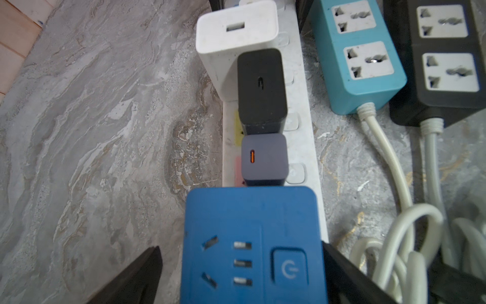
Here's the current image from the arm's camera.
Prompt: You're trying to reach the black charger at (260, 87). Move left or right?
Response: Right, judging by the image.

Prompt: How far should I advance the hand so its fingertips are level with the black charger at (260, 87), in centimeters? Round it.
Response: The black charger at (260, 87): 5 centimeters.

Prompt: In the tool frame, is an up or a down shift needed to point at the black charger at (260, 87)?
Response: Go up.

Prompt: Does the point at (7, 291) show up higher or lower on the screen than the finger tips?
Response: The point at (7, 291) is lower in the picture.

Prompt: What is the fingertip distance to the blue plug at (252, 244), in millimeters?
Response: Close to 26 millimeters.

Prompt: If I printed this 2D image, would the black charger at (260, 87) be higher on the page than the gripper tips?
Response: Yes.

